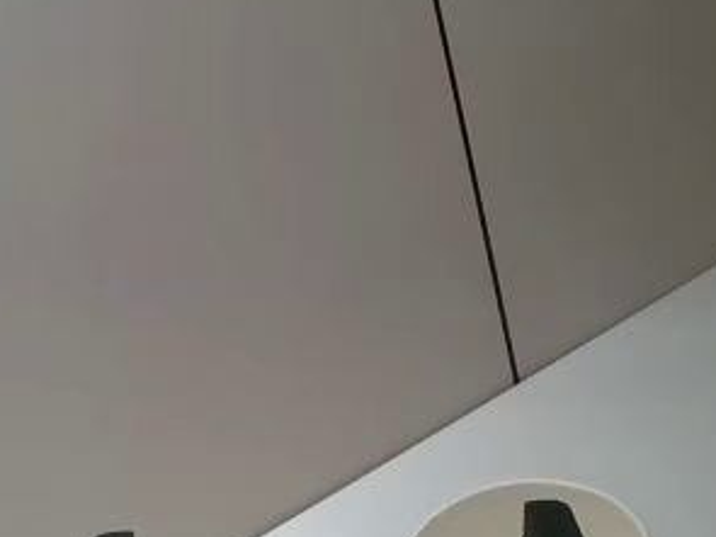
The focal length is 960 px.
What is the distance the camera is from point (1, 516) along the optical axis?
488mm

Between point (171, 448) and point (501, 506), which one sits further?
point (171, 448)

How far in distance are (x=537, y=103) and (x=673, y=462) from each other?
0.771ft

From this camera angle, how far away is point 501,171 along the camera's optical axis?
0.62 metres

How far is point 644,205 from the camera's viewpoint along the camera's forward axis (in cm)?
70.4

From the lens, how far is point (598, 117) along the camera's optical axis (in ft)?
2.16

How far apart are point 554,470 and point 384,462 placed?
10.5 cm

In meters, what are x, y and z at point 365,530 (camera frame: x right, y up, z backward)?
(0.003, -0.151, -0.561)

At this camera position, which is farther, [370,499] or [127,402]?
[370,499]

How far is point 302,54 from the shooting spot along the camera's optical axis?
52.5 centimetres

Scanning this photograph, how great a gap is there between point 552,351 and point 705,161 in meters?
0.19

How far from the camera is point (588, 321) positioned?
698 millimetres

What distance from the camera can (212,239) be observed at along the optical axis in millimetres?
521

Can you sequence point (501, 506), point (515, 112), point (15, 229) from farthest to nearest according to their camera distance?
point (515, 112)
point (15, 229)
point (501, 506)

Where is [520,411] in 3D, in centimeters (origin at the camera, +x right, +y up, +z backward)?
(10.5, -9.3, -63.6)

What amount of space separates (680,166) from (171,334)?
406 mm

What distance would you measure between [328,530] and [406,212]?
0.19 metres

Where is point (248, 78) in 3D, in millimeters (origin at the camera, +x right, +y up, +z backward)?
(-59, 102, -511)

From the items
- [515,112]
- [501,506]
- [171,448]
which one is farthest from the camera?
[515,112]

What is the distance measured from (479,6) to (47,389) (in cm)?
33.6

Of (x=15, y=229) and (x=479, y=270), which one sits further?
(x=479, y=270)

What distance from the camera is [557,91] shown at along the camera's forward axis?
0.63 meters

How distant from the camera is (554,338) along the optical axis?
2.241 feet
